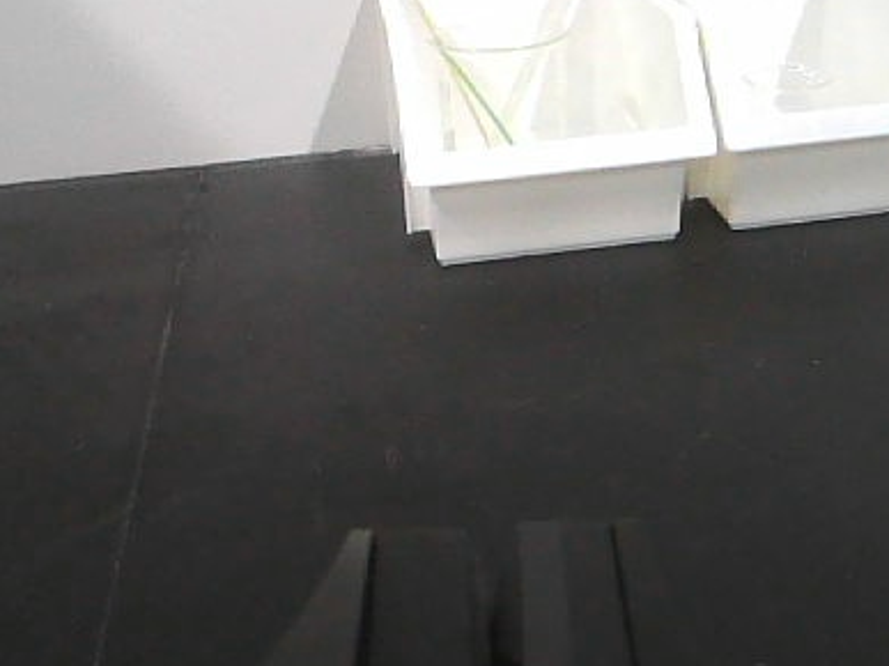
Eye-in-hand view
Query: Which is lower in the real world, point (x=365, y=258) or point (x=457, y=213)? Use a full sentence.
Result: Of point (x=365, y=258) and point (x=457, y=213), point (x=365, y=258) is lower.
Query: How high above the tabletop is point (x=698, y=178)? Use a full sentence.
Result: Relative to the tabletop, the height of point (x=698, y=178) is 1.8 cm.
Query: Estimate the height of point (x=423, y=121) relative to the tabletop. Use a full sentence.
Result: Measured up from the tabletop, point (x=423, y=121) is at 8.4 cm.
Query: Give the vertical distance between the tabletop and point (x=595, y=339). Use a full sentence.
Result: Measured up from the tabletop, point (x=595, y=339) is at 0.0 cm.
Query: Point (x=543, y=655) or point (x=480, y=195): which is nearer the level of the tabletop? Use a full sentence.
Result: The one that's lower is point (x=480, y=195).
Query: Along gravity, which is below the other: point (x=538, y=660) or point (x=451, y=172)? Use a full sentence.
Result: The one that's lower is point (x=451, y=172).
